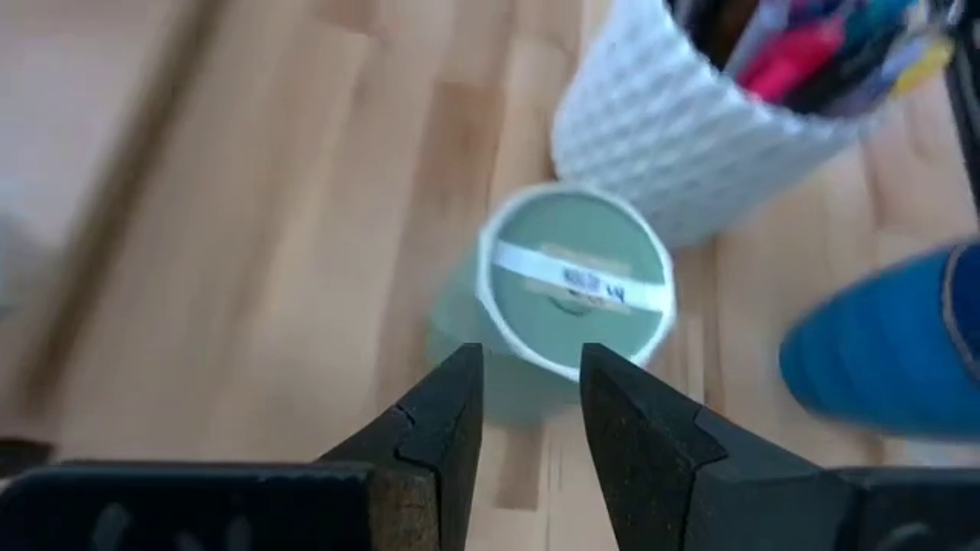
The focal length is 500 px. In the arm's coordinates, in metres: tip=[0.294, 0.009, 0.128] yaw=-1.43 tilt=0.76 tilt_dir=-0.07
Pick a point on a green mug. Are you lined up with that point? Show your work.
Green mug: pixel (559, 285)
Spot straight below the gripper: (460, 428)
Offset right in the image: about 0.022 m
Offset up in the image: about 0.038 m
Image right, in the arm's axes = (cos(yaw), sin(yaw)) = (cos(-1.43), sin(-1.43)) = (0.140, -0.990)
Image up, in the arm's axes = (-sin(yaw), cos(yaw)) = (0.990, 0.140)
Move = offset right * image right + offset up * image up = 0.022 * (0.140, -0.990) + 0.038 * (0.990, 0.140) = (0.041, -0.016) m
New position = tip + move = (0.294, 0.009) + (0.041, -0.016) = (0.335, -0.007) m
Distance to move = sqrt(0.041^2 + (-0.016)^2) = 0.044 m
Lined up (within 0.02 m)? 0.044 >= 0.02, so no
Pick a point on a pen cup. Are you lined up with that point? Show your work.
Pen cup: pixel (665, 140)
Spot straight below the gripper: (460, 428)
Offset right in the image: about 0.072 m
Offset up in the image: about 0.107 m
Image right, in the arm's axes = (cos(yaw), sin(yaw)) = (cos(-1.43), sin(-1.43)) = (0.140, -0.990)
Image up, in the arm's axes = (-sin(yaw), cos(yaw)) = (0.990, 0.140)
Move = offset right * image right + offset up * image up = 0.072 * (0.140, -0.990) + 0.107 * (0.990, 0.140) = (0.116, -0.056) m
New position = tip + move = (0.294, 0.009) + (0.116, -0.056) = (0.410, -0.047) m
Distance to move = sqrt(0.116^2 + (-0.056)^2) = 0.129 m
Lined up (within 0.02 m)? 0.129 >= 0.02, so no
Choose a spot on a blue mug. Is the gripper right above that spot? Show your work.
Blue mug: pixel (879, 354)
Spot straight below the gripper: (460, 428)
Offset right in the image: about 0.177 m
Offset up in the image: about 0.026 m
Image right, in the arm's axes = (cos(yaw), sin(yaw)) = (cos(-1.43), sin(-1.43)) = (0.140, -0.990)
Image up, in the arm's axes = (-sin(yaw), cos(yaw)) = (0.990, 0.140)
Move = offset right * image right + offset up * image up = 0.177 * (0.140, -0.990) + 0.026 * (0.990, 0.140) = (0.051, -0.172) m
New position = tip + move = (0.294, 0.009) + (0.051, -0.172) = (0.345, -0.163) m
Distance to move = sqrt(0.051^2 + (-0.172)^2) = 0.179 m
Lined up (within 0.02 m)? 0.179 >= 0.02, so no
